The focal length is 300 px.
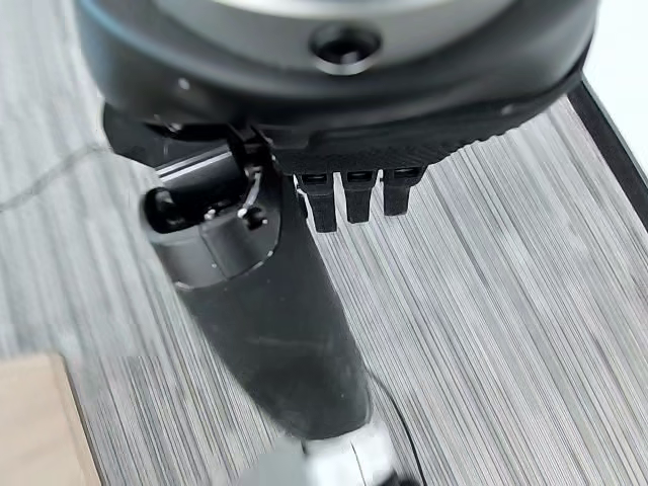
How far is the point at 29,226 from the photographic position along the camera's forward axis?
0.688 metres

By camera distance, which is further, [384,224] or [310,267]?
[384,224]

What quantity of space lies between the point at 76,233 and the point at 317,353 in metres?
0.798

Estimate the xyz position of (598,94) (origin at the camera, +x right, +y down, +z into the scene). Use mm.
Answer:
(514, -296, 570)

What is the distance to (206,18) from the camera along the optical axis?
39 mm

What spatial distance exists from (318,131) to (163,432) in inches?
28.83

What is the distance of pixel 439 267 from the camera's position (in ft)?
1.978

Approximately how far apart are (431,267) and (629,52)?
1.548ft

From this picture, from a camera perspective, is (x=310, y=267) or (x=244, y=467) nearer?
(x=310, y=267)

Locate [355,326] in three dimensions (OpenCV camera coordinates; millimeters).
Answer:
(63, 144, 599)

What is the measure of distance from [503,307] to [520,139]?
34.0 centimetres

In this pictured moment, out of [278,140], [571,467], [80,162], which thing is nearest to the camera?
[278,140]

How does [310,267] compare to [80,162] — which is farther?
[80,162]

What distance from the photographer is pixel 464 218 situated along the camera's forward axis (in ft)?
2.009

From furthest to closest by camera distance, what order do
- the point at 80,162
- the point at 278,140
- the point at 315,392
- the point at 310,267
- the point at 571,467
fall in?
the point at 80,162
the point at 571,467
the point at 315,392
the point at 310,267
the point at 278,140

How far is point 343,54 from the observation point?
0.040m

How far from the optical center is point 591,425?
54.5 cm

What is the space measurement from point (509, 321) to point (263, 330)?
0.629 metres

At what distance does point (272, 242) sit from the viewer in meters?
0.066

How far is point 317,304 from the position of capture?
84 mm

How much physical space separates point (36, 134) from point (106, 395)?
62.5 cm

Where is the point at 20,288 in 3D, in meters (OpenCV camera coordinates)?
(-0.661, 0.076, 0.666)

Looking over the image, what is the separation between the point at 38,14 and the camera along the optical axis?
0.770 meters
